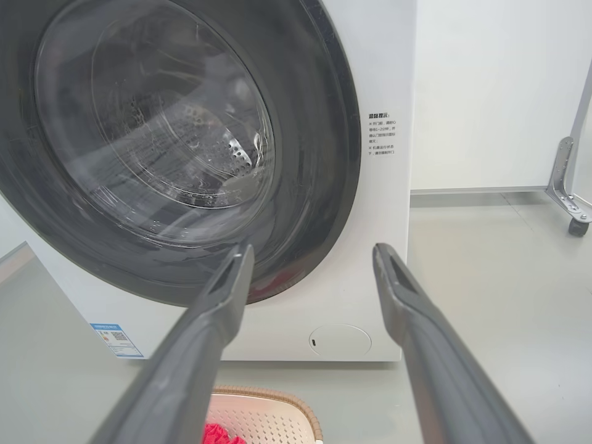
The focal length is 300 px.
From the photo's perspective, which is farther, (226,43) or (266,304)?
(266,304)

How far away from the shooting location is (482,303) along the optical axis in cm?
69.3

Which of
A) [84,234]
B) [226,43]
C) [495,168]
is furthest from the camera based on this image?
[495,168]

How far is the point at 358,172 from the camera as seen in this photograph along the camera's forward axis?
36.0 centimetres

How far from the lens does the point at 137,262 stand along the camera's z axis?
48.0cm

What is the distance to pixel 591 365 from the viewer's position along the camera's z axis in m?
0.509

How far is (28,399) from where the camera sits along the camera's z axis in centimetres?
67.1

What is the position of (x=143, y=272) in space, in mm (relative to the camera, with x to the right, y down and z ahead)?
(-230, 77, 479)

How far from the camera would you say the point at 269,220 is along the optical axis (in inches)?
16.37

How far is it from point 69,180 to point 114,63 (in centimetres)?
18.0

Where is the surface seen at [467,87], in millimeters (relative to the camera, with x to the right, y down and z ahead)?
(488, -385, 851)

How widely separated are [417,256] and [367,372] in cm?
42.8

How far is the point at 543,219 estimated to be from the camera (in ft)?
3.059

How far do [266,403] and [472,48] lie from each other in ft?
3.197

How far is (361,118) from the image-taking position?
0.350 meters

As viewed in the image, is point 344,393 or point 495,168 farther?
point 495,168

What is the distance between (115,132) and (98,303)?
12.59 inches
